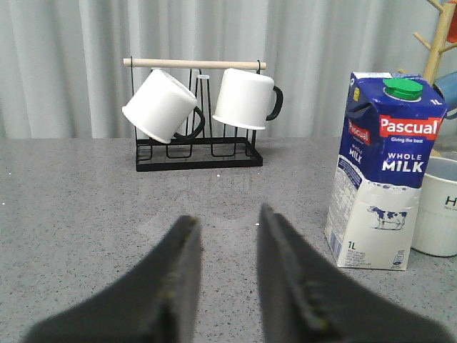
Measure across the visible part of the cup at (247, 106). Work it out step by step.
True size ≈ 8.7 cm
Edges: (243, 127), (256, 74)
Size in the image = √((256 - 243)² + (127 - 74)²) = 55 px
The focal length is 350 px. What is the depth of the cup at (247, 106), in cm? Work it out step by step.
Distance = focal length · true size / size in the image = 350 · 8.7 / 55 = 55.4 cm
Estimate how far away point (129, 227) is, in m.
0.444
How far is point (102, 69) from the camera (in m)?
0.707
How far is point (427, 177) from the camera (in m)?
0.387
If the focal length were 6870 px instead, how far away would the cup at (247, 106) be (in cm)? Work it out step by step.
Distance = focal length · true size / size in the image = 6870 · 8.7 / 55 = 1086.7 cm
